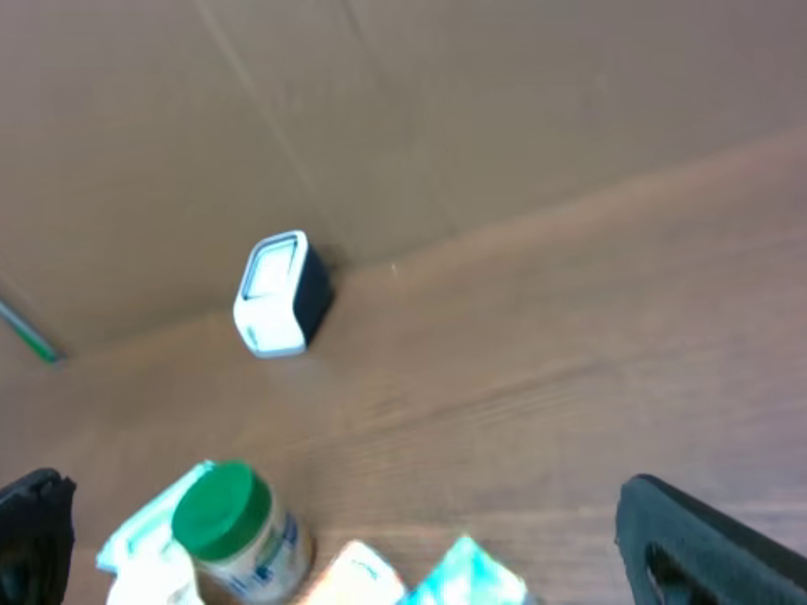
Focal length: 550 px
1. Compute the x-y correction (end-effector frame, no approach) needed to point the gripper at the crinkly green-and-blue plastic packet. Report lengths in cm.
I'd say 6.0 cm right and 19.2 cm down.
2. Does the TCP fall short of the crinkly green-and-blue plastic packet after 11 cm along its heading? Yes or no?
Yes
